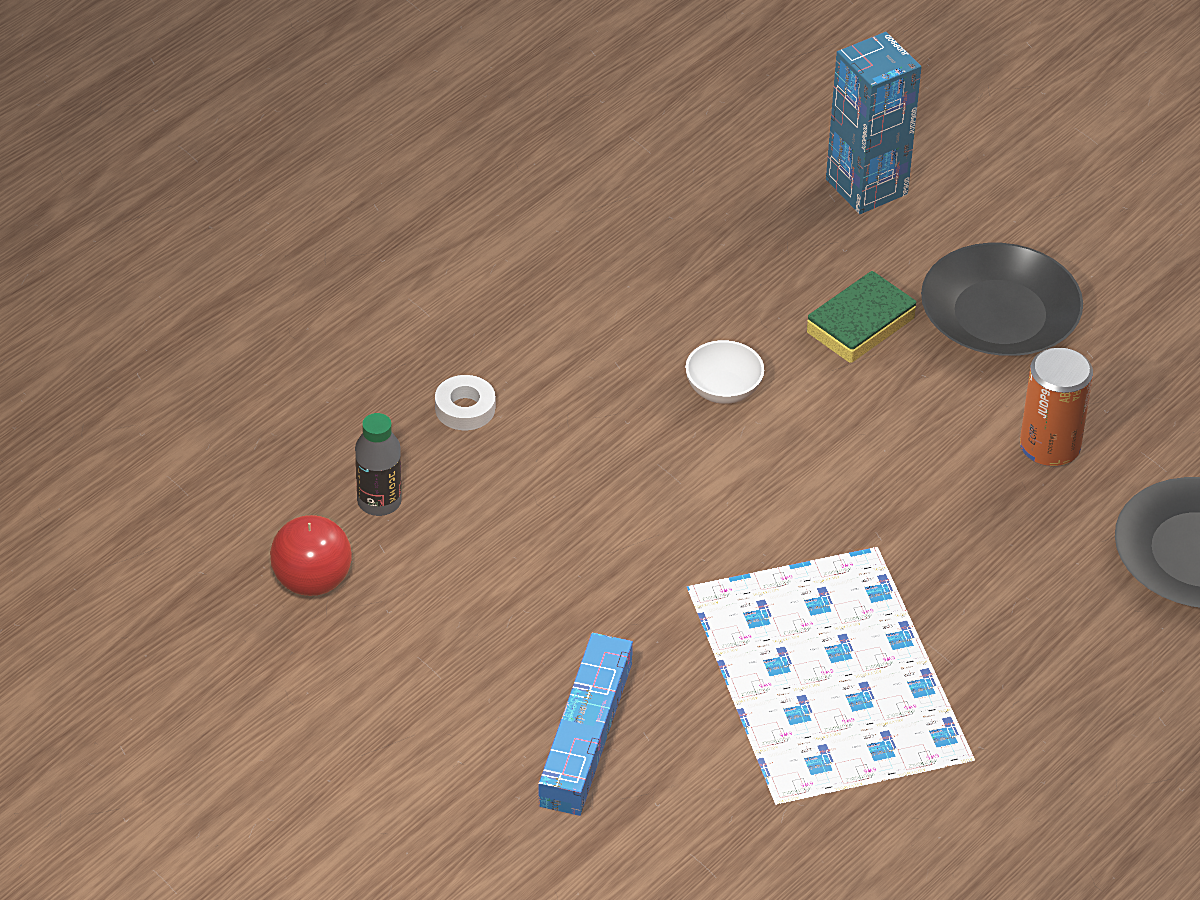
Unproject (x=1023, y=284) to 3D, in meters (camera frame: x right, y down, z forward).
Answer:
(0.475, -0.185, 4.283)

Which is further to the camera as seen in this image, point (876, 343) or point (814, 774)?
point (876, 343)

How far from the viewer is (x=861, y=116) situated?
426.9cm

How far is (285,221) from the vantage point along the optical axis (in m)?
4.336

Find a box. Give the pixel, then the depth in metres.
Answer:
(585, 724), 3.791 metres

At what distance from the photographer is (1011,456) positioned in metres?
4.107

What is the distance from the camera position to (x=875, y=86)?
13.861 feet

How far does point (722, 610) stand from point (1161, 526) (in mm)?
482

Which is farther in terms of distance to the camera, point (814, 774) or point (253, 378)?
point (253, 378)

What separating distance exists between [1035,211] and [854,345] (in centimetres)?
33.3

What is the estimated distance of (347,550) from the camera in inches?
154.43

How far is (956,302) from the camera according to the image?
13.983 feet

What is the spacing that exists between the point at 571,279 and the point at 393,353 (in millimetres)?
229

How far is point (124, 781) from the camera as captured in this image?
12.397ft

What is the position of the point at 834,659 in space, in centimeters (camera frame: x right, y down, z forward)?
(24.0, 21.4, 390.5)

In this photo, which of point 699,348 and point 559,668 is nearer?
point 559,668

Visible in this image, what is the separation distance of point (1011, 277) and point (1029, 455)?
0.277 m

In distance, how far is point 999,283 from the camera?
4284mm
